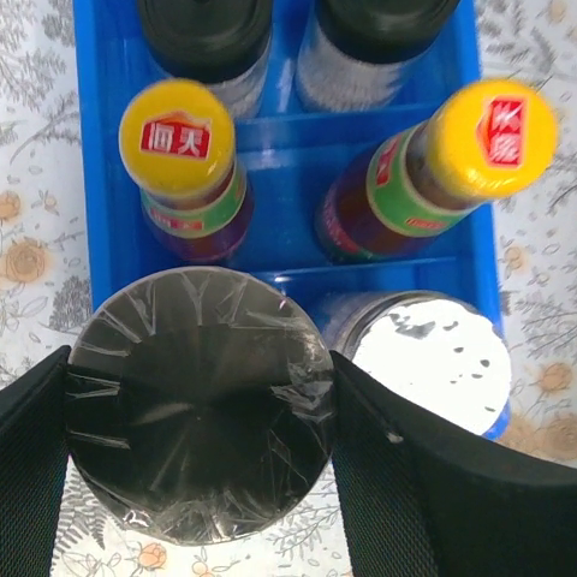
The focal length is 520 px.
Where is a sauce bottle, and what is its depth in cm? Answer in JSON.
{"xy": [178, 153], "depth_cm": 14.3}
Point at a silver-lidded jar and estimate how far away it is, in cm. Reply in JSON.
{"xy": [416, 335], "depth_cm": 17.9}
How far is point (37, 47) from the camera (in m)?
0.345
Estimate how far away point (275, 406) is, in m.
0.124
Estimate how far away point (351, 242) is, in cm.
25.2
